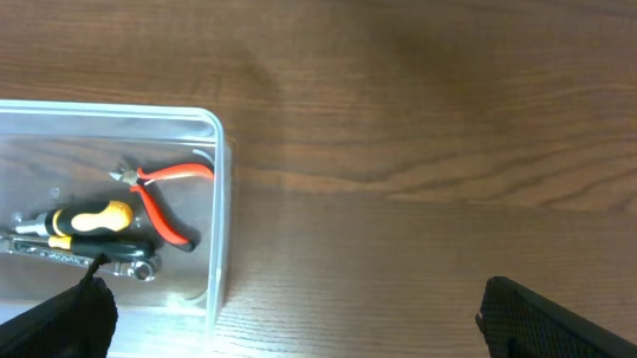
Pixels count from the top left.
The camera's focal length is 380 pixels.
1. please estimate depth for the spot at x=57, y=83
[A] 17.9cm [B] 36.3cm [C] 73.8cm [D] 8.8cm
[B]
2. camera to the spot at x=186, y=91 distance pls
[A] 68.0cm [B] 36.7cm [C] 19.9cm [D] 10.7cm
[B]
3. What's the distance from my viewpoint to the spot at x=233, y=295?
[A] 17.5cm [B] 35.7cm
[B]
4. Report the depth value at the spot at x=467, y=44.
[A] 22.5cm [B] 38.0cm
[B]
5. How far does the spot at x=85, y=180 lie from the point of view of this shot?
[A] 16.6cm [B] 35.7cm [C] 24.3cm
[B]
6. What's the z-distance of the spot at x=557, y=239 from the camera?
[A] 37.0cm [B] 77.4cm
[A]
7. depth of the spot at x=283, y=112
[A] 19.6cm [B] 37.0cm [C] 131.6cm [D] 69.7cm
[B]
